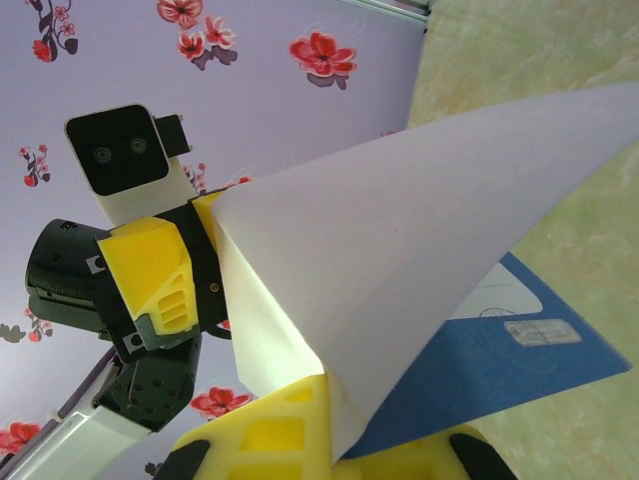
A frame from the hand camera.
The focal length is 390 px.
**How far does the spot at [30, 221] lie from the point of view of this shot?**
63.0 cm.

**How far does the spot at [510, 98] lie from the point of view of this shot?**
39.2 cm.

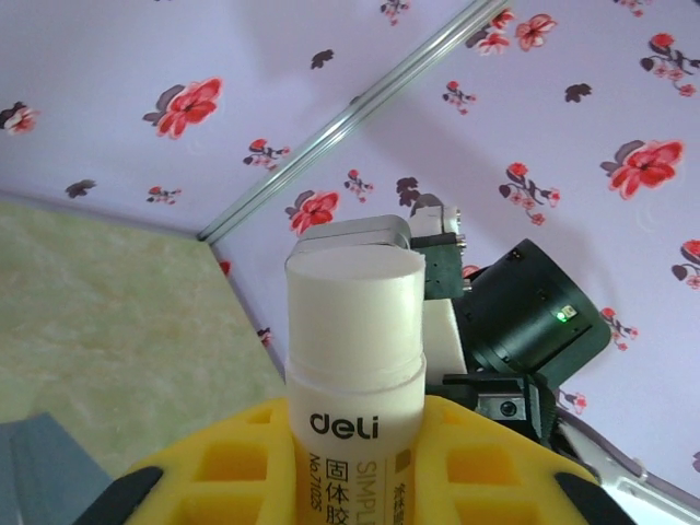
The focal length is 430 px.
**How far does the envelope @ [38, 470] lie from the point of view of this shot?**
37.4 cm.

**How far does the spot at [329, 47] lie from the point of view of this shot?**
67.2 cm.

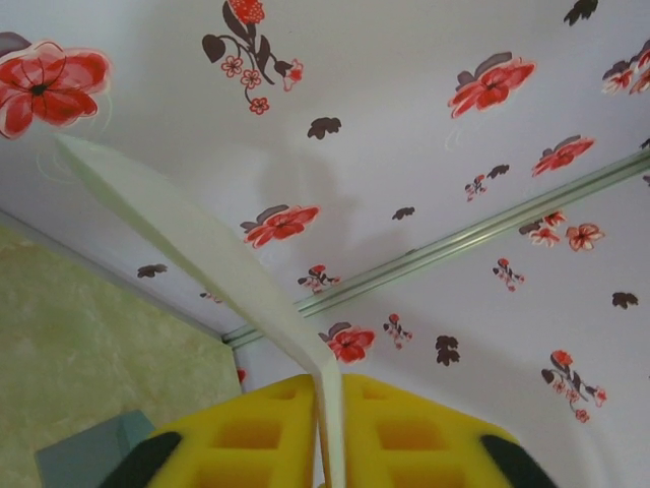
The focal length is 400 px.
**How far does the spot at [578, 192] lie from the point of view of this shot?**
81.1 cm.

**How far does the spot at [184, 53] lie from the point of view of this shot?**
34.8 cm.

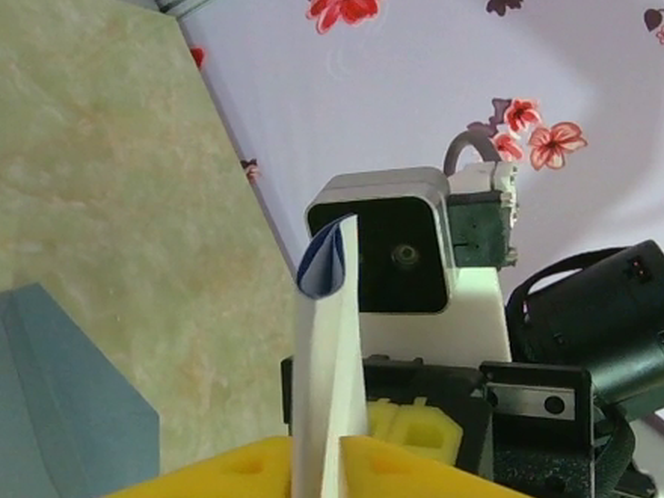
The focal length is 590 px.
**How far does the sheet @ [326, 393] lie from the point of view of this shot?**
7.6 cm.

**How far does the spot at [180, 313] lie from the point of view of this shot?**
54.2 cm.

